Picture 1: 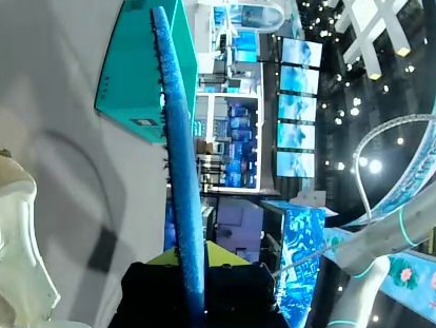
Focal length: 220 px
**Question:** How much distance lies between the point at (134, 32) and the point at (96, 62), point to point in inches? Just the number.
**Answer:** 4.0

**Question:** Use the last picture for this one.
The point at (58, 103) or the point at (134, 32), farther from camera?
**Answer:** point at (134, 32)

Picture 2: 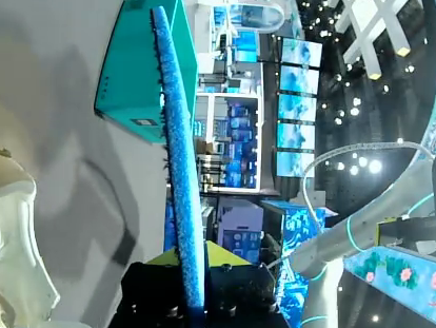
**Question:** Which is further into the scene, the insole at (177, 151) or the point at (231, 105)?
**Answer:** point at (231, 105)

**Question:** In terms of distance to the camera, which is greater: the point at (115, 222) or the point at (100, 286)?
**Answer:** point at (115, 222)

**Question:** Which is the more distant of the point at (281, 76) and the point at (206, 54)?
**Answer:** point at (281, 76)

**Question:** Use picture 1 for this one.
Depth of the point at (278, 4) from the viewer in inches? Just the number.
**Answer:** 206.2

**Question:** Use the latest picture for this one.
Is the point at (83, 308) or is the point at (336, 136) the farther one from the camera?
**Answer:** point at (336, 136)

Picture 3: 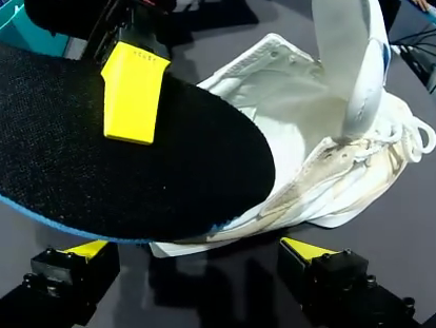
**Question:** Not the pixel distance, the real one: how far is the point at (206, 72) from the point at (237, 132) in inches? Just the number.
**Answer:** 6.4

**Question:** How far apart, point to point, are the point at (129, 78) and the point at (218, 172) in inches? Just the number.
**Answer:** 2.2

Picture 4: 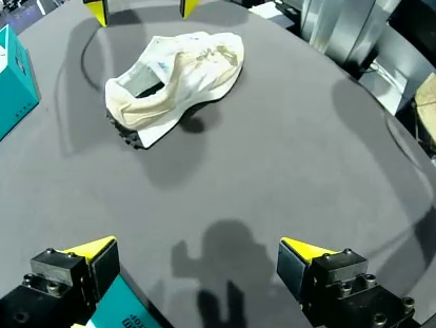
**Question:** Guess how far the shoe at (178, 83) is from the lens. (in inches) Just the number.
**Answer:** 12.0

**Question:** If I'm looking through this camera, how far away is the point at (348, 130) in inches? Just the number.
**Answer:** 14.8

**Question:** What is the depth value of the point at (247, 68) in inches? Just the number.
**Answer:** 16.8

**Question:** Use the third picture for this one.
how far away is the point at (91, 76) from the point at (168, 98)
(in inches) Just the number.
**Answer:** 1.5

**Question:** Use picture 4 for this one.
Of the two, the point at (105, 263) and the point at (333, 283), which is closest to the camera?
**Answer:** point at (333, 283)

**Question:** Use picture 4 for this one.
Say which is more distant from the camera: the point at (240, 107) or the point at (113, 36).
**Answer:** point at (113, 36)

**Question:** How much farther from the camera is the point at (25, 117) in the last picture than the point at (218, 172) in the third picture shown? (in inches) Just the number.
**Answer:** 10.6

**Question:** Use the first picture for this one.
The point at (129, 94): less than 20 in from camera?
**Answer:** yes

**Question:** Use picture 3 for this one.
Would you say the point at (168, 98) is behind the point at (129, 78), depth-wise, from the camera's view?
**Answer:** yes

